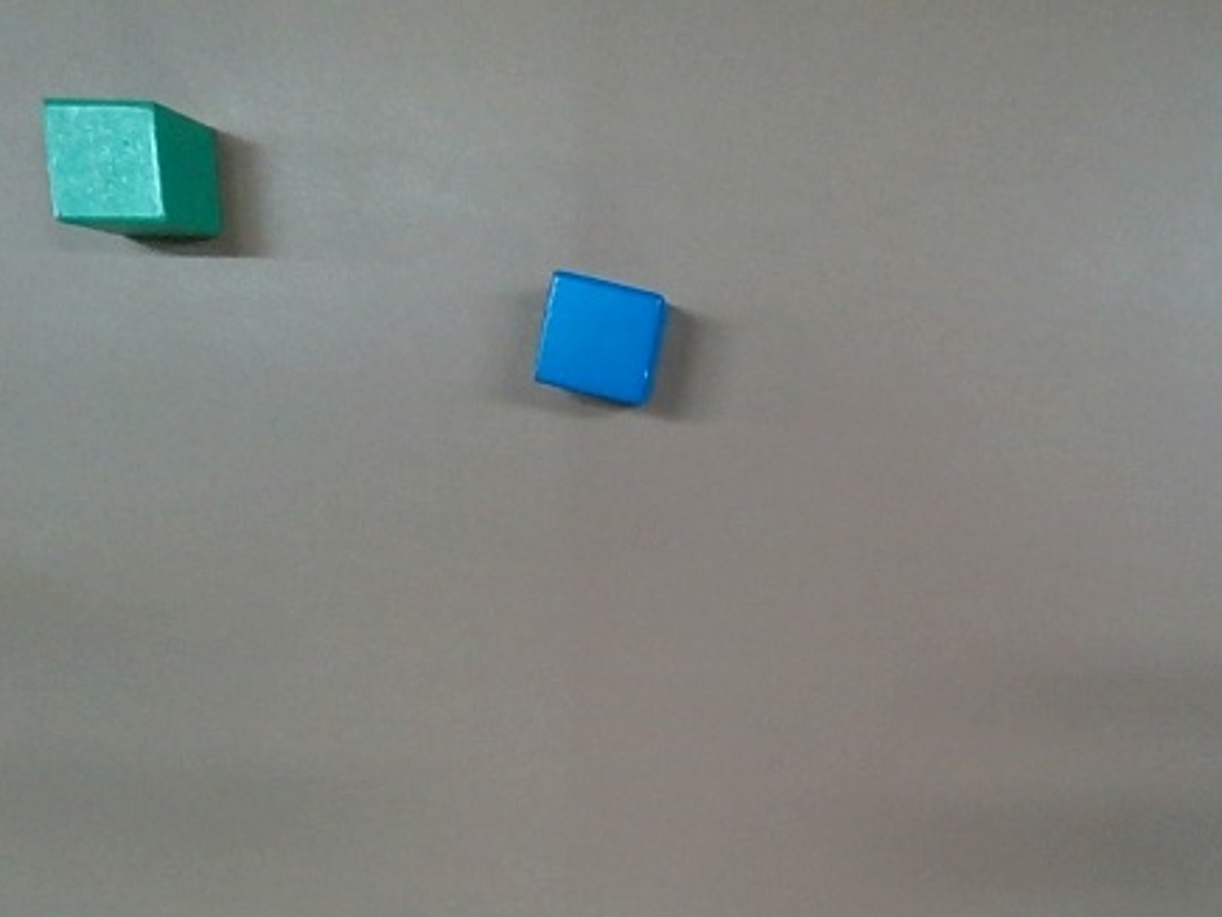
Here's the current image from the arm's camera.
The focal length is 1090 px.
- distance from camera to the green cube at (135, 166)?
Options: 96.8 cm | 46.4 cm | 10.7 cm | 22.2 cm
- 46.4 cm
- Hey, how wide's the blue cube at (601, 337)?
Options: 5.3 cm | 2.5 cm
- 5.3 cm
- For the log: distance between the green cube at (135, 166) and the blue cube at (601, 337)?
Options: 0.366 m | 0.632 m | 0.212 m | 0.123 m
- 0.212 m
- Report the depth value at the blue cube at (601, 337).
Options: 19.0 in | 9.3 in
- 19.0 in
